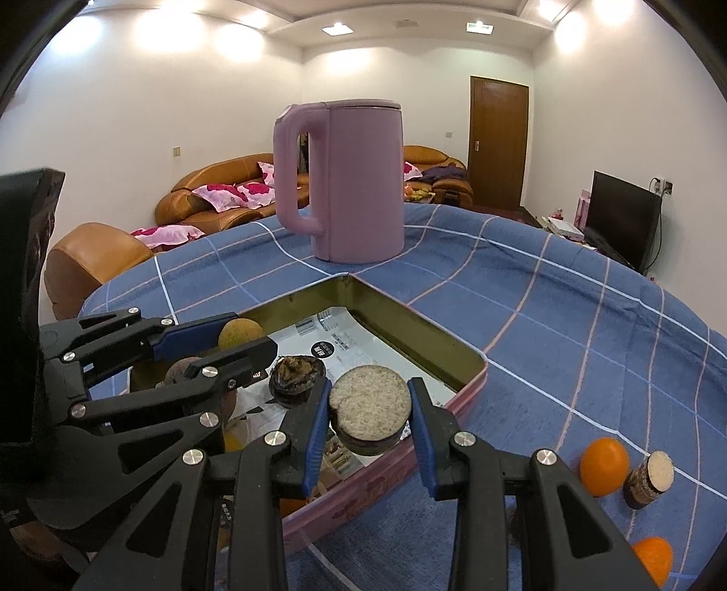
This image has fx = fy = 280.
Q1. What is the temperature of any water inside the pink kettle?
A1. Can't tell from the photo

Q2. Which would the camera see as farther away: the spot at (298, 373) or the pink kettle at (346, 182)?
A2. the pink kettle

Q3. Does the gap between the lens and the blue checked cloth at (568, 309) exceed 110 mm? Answer yes or no.
A3. yes

Q4. Work out how far the point at (358, 476) is from the camera's viewpoint.
A4. 100 mm

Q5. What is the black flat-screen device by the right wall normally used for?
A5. Watching programmes or videos

Q6. Find the distance between the point at (300, 529) and the camera.
A6. 88 mm

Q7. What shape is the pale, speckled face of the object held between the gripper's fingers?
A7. The pale, speckled face is roughly circular.

